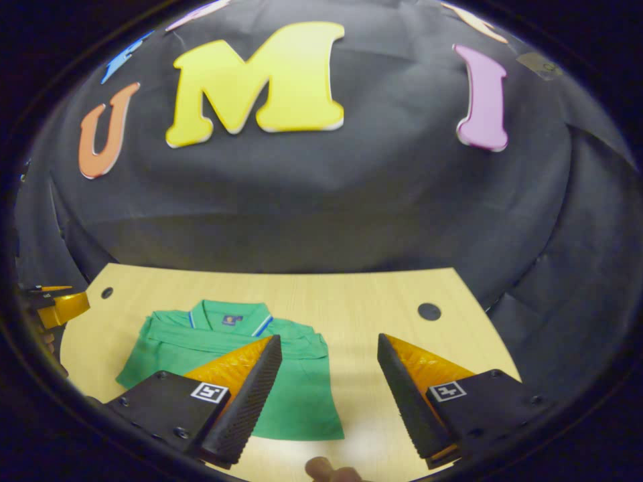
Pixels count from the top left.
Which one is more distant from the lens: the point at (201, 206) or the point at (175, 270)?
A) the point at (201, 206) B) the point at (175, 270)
B

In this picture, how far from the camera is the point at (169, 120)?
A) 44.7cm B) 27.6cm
B

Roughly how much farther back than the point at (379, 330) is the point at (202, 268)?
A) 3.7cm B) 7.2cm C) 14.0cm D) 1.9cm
C

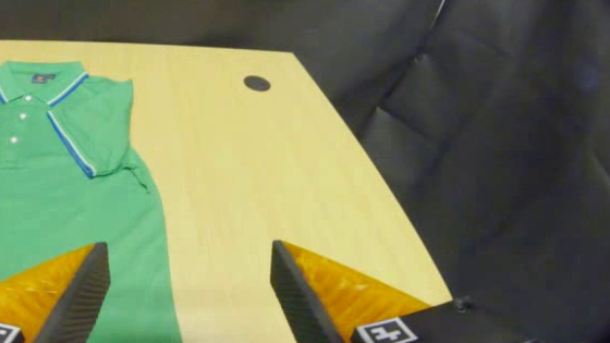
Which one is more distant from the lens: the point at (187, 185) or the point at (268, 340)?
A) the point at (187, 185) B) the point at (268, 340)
A

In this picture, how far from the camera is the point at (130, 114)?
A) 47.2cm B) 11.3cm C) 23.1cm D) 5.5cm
A

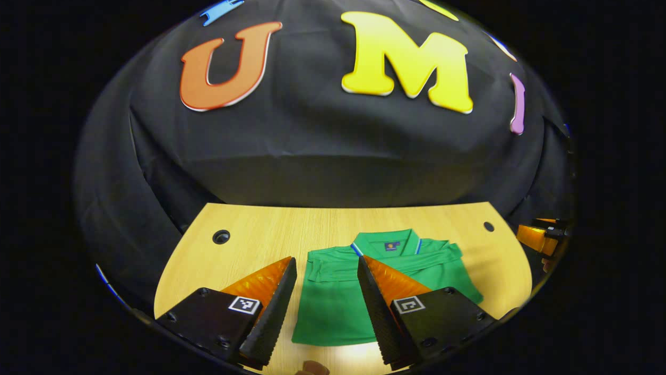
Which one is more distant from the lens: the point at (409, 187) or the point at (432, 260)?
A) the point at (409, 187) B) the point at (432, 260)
A

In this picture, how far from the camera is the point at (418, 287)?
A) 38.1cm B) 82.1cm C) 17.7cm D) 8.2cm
D

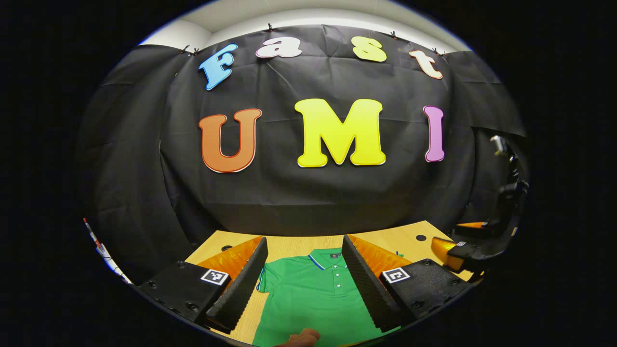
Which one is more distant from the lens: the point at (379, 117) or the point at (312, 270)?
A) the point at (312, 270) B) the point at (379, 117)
B

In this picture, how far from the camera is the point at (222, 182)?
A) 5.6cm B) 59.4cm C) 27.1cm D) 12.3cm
B

